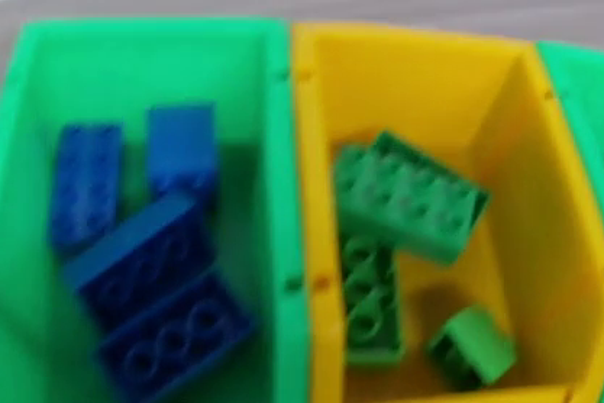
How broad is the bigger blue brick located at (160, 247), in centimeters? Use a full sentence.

Side to side, the width of the bigger blue brick located at (160, 247) is about 3.6 cm.

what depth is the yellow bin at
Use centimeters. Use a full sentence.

The estimated depth of the yellow bin from the camera is 29.8 cm.

